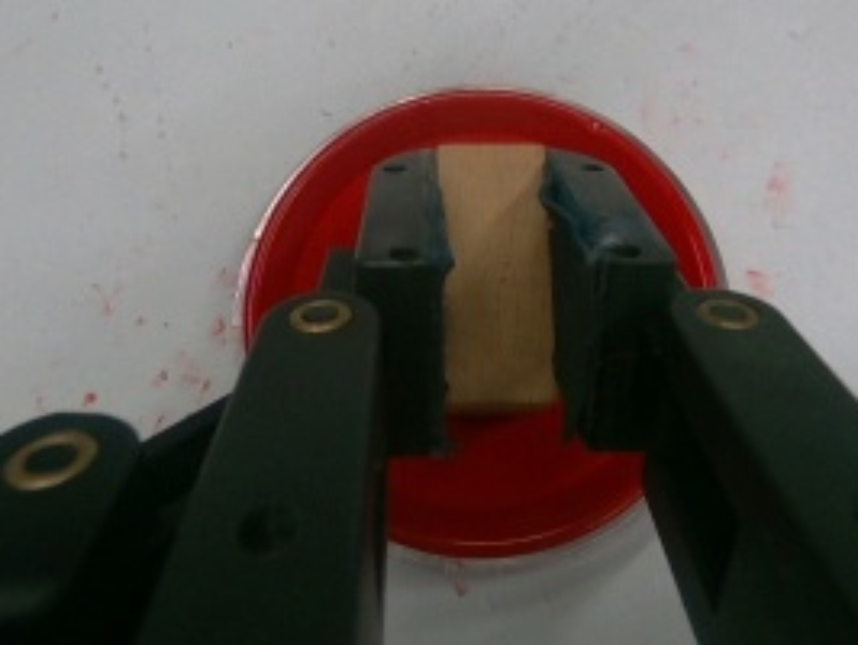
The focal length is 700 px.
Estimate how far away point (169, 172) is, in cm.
13.6
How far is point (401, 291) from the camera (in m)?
0.08
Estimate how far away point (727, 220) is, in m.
0.13
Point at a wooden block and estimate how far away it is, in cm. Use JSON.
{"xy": [495, 311], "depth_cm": 10.0}
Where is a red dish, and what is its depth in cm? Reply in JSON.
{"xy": [524, 491], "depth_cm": 10.6}
